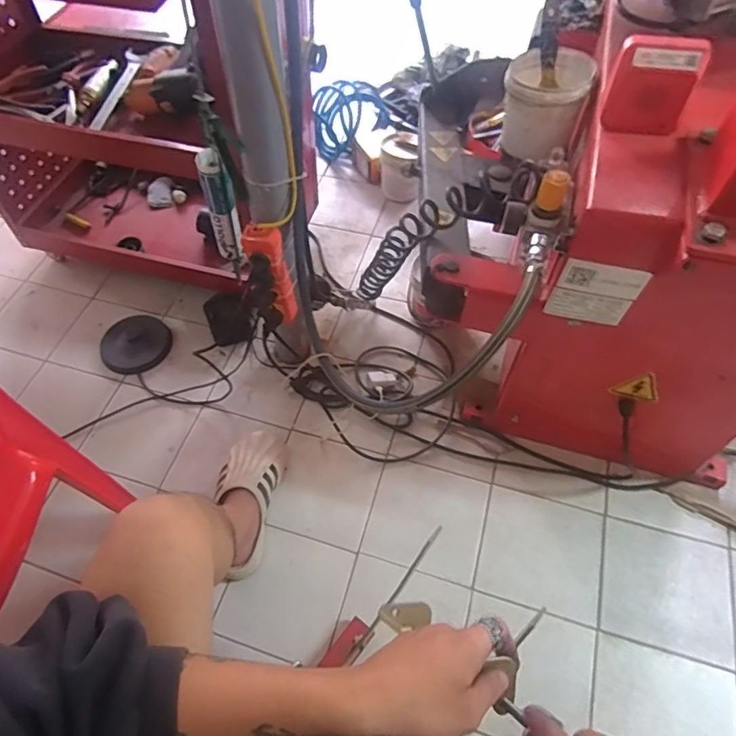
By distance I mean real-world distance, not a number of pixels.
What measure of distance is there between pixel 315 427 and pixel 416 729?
775 millimetres

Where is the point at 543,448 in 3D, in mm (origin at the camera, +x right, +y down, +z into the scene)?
(350, 164, 1080)

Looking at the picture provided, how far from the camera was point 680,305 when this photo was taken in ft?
2.410

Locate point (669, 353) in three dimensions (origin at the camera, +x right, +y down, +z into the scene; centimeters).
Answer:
(43.7, -1.9, 80.8)

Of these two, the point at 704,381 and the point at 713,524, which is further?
the point at 713,524

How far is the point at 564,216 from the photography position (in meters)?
0.722

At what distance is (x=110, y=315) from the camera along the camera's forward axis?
4.355ft

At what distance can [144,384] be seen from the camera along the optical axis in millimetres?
1196

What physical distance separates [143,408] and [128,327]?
250 millimetres

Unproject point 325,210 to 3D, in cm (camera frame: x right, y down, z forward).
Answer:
(-13.3, -46.4, 157.9)

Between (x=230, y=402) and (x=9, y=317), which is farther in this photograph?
(x=9, y=317)

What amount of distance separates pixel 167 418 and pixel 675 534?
1.020m

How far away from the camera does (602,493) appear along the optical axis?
103.3cm

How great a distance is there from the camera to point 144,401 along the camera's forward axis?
112.8 cm

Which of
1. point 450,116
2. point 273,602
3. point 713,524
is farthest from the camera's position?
point 450,116

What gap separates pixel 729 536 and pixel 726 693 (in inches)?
10.66

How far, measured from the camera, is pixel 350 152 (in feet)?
5.525

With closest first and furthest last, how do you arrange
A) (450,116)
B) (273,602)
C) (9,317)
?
(273,602)
(450,116)
(9,317)

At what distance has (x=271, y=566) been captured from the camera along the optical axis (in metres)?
0.914

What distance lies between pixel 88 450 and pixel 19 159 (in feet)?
2.791

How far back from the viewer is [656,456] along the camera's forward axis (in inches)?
37.52

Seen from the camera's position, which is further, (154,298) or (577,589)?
(154,298)

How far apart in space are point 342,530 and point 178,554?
590mm
